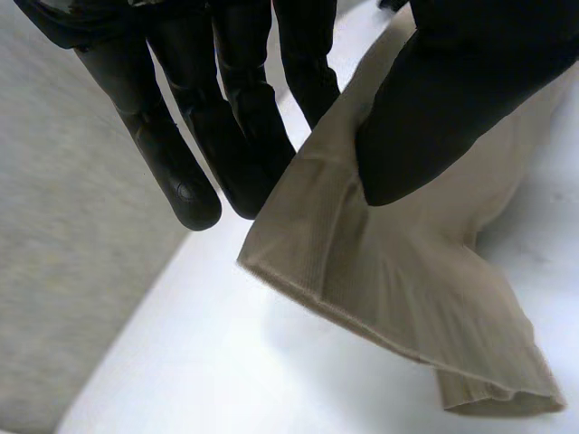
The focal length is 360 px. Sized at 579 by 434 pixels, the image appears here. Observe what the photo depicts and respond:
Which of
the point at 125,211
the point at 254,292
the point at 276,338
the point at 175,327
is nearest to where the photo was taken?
the point at 276,338

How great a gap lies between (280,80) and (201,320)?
62.6cm

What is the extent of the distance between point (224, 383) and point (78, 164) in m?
0.507

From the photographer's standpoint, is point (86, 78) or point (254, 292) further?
point (86, 78)

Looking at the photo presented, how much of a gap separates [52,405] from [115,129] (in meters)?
0.549

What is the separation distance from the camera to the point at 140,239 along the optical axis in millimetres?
745

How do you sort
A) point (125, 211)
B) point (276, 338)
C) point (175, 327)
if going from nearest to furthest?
1. point (276, 338)
2. point (175, 327)
3. point (125, 211)

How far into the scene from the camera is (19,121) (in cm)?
62.0

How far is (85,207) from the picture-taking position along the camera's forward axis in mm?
685

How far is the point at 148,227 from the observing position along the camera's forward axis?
2.469 ft

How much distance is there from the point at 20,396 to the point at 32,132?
19.05 inches

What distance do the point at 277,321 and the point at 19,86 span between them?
0.610 m

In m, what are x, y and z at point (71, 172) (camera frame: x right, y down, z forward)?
(-0.414, -0.091, 0.668)

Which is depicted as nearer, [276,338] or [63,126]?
[276,338]

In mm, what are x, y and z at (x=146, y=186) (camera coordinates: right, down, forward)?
(-303, -70, 743)

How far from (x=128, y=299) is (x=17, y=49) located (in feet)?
1.638

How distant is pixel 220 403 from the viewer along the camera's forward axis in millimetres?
419

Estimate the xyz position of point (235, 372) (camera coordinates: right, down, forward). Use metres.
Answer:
(-0.067, 0.186, 0.433)

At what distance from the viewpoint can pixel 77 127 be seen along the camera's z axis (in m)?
0.668

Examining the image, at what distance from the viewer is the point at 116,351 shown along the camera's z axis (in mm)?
704

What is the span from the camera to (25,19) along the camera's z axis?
61.8 cm

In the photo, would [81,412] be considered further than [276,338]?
Yes

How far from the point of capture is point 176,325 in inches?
24.28
